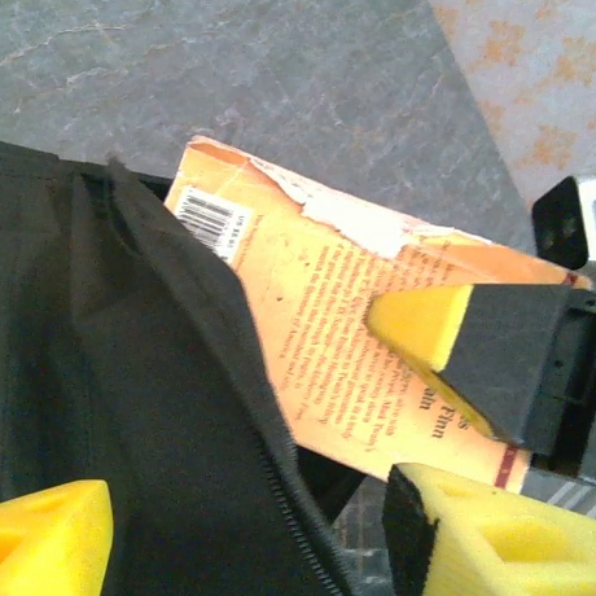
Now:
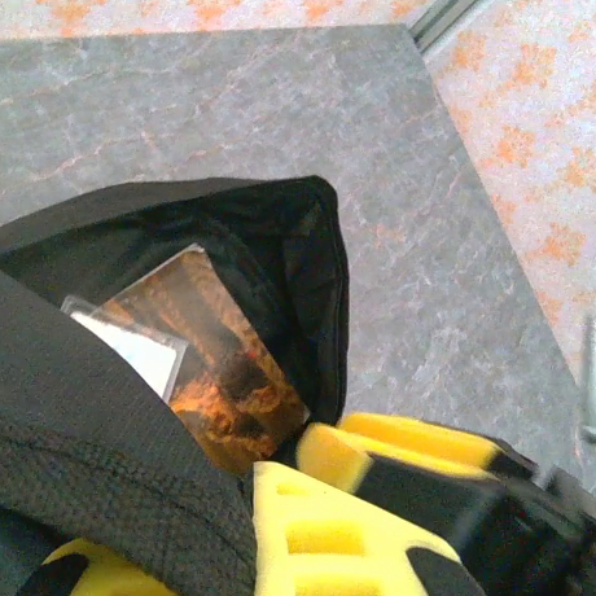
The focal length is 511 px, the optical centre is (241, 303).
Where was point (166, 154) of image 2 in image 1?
[123, 47]
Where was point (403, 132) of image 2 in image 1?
[383, 30]
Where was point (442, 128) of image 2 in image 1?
[425, 27]
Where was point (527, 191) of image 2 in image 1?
[516, 92]
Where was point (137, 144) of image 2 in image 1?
[92, 36]
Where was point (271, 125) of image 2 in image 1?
[238, 18]
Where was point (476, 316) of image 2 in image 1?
[459, 221]
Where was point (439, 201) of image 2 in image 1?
[421, 103]
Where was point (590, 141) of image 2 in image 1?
[581, 29]
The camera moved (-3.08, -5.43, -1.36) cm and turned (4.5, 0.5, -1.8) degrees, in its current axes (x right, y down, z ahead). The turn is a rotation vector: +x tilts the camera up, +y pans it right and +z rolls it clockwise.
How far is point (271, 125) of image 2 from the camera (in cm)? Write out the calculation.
Match in image 1: (238, 18)
Lens distortion: small
With the camera's turn undone = (238, 18) rotated by (-4.5, -0.5, 1.8) degrees = (242, 68)
Shift in y = 68 - 125 = -57 px
Pixels from centre = 68 - 303 = -235 px
Depth = (focal length · move down - pixels from centre · move ahead) / shift = (511 · (-5.43) - (-235) · (-1.36)) / (-57) = (-2774.73 - 319.6) / (-57) = -3094.33 / (-57) = 54.3 cm
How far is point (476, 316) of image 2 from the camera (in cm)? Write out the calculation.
Match in image 1: (459, 221)
Lens distortion: small
With the camera's turn undone = (459, 221) rotated by (-4.5, -0.5, 1.8) degrees = (454, 269)
Shift in y = 269 - 316 = -47 px
Pixels from centre = 269 - 303 = -34 px
Depth = (focal length · move down - pixels from centre · move ahead) / shift = (511 · (-5.43) - (-34) · (-1.36)) / (-47) = (-2774.73 - 46.24) / (-47) = -2820.97 / (-47) = 60.0 cm
